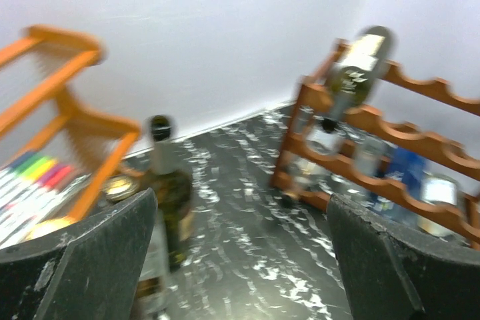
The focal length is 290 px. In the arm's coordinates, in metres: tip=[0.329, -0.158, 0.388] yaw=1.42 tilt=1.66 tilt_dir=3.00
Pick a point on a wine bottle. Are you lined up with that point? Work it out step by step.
Wine bottle: at (356, 63)
Going straight down, the gripper lands: below the image
Error right in the image ~ 0.197 m
Error up in the image ~ 0.346 m
Image right, in the arm's axes = (cos(yaw), sin(yaw)) = (cos(1.42), sin(1.42)) = (0.150, 0.989)
Image up, in the arm's axes = (-sin(yaw), cos(yaw)) = (-0.989, 0.150)
Move = error right * image right + error up * image up = 0.197 * (0.150, 0.989) + 0.346 * (-0.989, 0.150) = (-0.313, 0.247) m
New position = tip + move = (0.329, -0.158) + (-0.313, 0.247) = (0.016, 0.089) m
Length of the move = sqrt((-0.313)**2 + 0.247**2) = 0.399 m
Lined up (within 0.02 m)? 0.399 >= 0.02, so no
